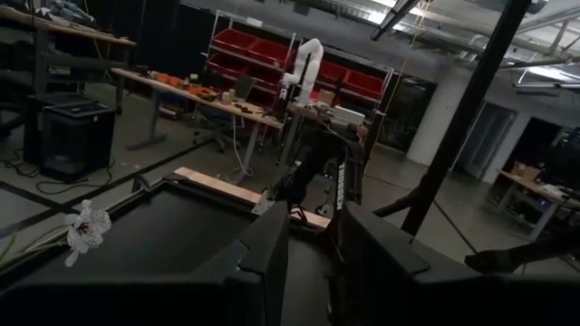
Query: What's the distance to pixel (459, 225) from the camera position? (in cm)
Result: 386.6 cm
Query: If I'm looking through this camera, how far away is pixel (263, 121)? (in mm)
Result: 2898 mm
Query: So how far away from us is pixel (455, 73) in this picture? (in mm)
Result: 5134 mm
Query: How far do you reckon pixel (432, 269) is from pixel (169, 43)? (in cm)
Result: 481.4 cm
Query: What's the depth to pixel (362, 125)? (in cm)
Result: 282.4 cm
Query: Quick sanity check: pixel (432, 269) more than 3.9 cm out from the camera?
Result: yes
